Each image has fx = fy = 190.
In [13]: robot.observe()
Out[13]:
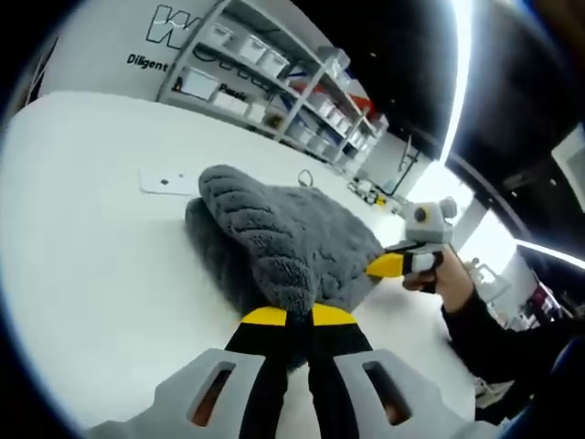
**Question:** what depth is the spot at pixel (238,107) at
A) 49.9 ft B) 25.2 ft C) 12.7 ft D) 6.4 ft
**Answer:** D)

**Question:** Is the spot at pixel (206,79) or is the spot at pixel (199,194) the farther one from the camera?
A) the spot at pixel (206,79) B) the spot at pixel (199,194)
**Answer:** A)

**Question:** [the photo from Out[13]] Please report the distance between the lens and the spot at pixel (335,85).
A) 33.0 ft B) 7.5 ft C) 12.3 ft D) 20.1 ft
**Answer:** B)

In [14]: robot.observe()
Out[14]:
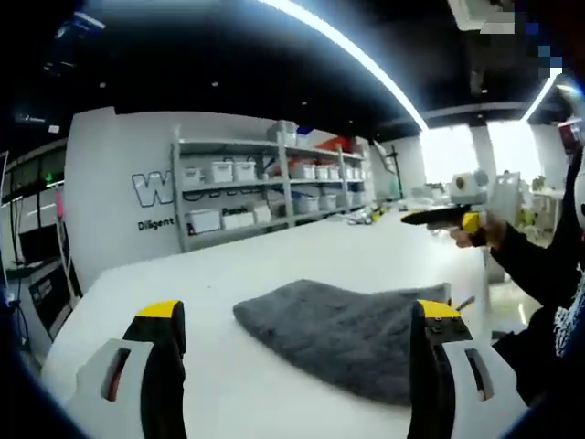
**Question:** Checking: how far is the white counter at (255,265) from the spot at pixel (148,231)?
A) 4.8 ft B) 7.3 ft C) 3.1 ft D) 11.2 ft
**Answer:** B)

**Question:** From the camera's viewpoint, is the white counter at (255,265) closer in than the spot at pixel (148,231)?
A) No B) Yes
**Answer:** B)

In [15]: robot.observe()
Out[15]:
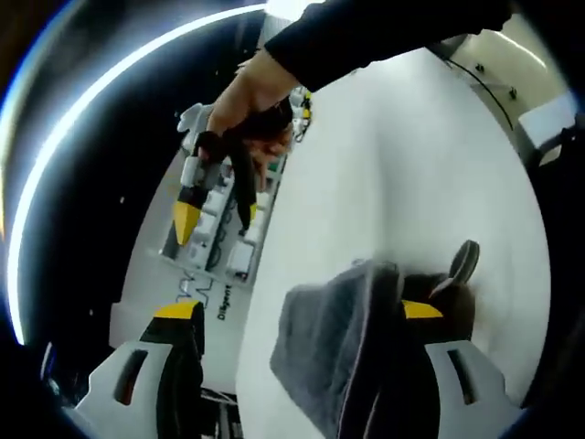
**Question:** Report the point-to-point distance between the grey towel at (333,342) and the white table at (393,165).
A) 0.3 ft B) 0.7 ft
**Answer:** B)

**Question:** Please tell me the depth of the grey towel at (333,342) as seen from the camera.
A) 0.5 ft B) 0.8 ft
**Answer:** A)

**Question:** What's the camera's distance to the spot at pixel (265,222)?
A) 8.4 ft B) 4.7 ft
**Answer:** A)

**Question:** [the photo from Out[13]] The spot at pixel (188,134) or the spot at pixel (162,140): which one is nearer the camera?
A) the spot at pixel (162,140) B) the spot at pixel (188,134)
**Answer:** A)

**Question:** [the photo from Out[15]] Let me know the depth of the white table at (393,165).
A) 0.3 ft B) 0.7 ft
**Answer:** B)

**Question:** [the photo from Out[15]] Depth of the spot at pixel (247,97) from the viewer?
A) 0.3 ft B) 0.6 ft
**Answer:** B)

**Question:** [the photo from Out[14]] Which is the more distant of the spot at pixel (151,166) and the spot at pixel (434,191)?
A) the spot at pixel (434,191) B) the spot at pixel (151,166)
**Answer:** A)

